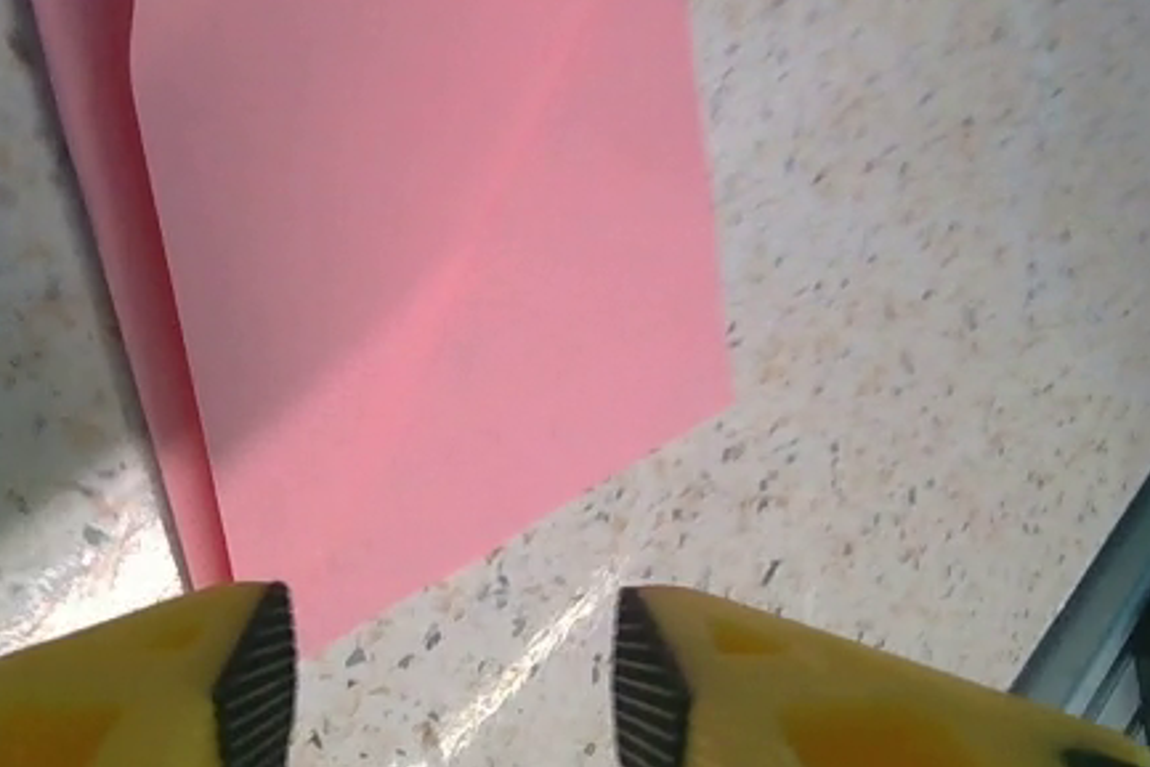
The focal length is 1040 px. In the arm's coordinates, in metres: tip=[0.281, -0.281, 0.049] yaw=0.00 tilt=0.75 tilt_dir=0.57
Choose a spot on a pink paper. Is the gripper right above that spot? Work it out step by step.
Pink paper: pixel (412, 65)
Spot straight below the gripper: (249, 513)
Gap right in the image: about 0.023 m
Gap up in the image: about 0.054 m
Image right, in the arm's axes = (cos(yaw), sin(yaw)) = (cos(0.00), sin(0.00)) = (1.000, 0.000)
Image up, in the arm's axes = (-sin(yaw), cos(yaw)) = (0.000, 1.000)
Move = gap right * image right + gap up * image up = 0.023 * (1.000, 0.000) + 0.054 * (0.000, 1.000) = (0.023, 0.054) m
Target = tip + move = (0.281, -0.281) + (0.023, 0.054) = (0.304, -0.227) m
Length of the move = sqrt(0.023^2 + 0.054^2) = 0.059 m
Lined up (within 0.02 m)? 0.059 >= 0.02, so no
